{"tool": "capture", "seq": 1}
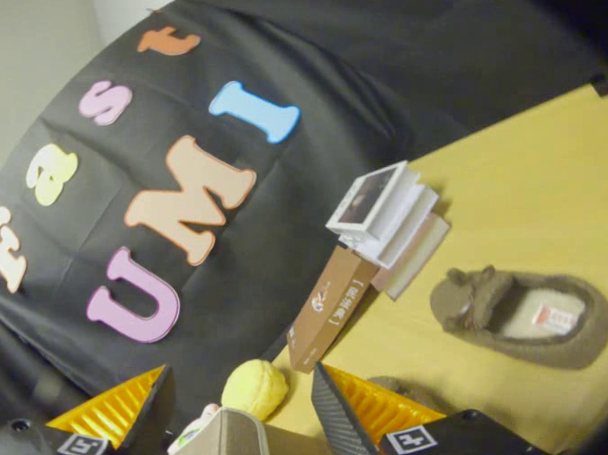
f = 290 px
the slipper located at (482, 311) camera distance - 20.5 cm
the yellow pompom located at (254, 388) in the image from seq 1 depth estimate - 46.9 cm
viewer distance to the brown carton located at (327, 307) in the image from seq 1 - 54.6 cm
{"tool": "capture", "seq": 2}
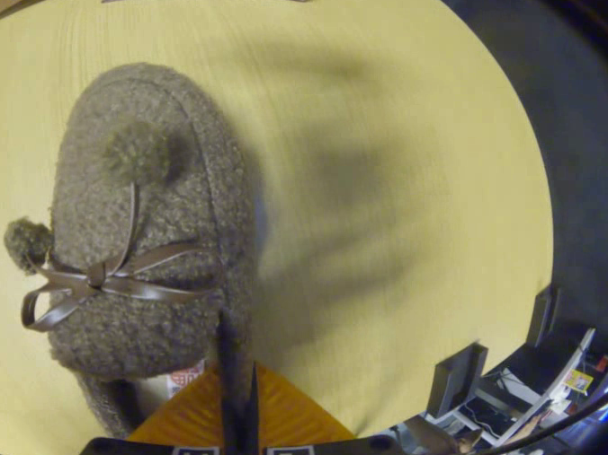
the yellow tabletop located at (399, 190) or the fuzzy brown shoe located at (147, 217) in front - The fuzzy brown shoe
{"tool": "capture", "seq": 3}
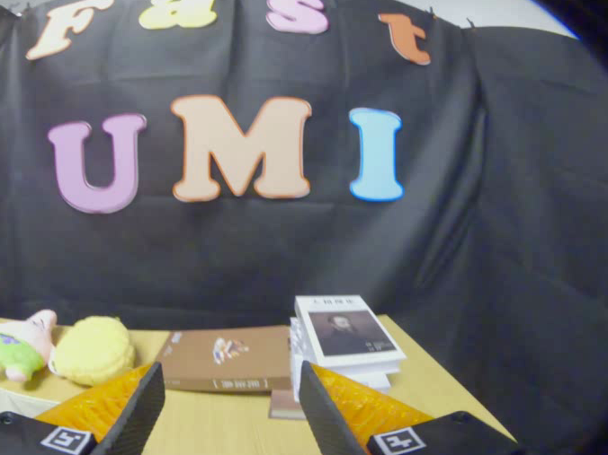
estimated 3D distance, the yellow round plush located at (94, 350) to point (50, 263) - 51.5 cm
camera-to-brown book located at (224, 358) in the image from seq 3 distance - 45.3 cm
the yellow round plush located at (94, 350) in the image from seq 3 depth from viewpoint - 36.1 cm
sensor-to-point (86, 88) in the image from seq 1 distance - 88.3 cm
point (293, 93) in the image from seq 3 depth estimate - 79.4 cm
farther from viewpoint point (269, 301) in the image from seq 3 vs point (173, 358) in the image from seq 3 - Point (269, 301) in the image from seq 3
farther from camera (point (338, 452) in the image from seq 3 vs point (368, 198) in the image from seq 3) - Point (368, 198) in the image from seq 3
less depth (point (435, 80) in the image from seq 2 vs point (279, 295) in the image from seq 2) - Point (279, 295) in the image from seq 2
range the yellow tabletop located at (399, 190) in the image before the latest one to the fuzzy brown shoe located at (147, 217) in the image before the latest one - 15.1 cm
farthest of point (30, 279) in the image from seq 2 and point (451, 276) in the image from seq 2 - Point (451, 276) in the image from seq 2
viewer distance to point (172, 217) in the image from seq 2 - 8.8 cm
